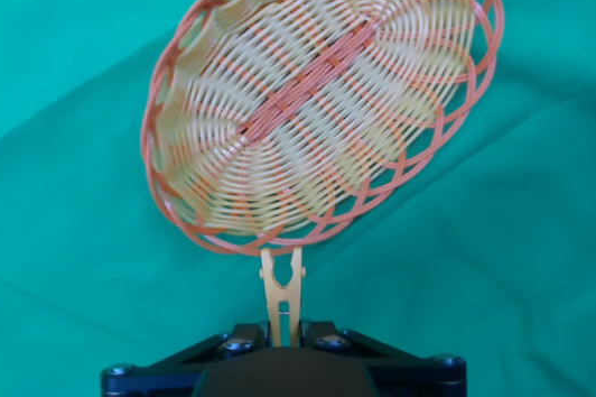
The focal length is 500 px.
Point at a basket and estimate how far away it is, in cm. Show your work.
Location: (313, 105)
Opposite edges: (142, 124), (462, 124)
Span in the image = 462 − 142 = 320 px
Physical span ≈ 17.6 cm
Distance from the camera = focal length × physical span / span in the image = 500 × 17.6 / 320 = 27.5 cm
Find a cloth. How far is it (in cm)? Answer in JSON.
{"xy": [44, 162], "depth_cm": 26.6}
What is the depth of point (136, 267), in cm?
29.9
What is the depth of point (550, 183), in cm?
38.1
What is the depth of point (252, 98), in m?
0.283
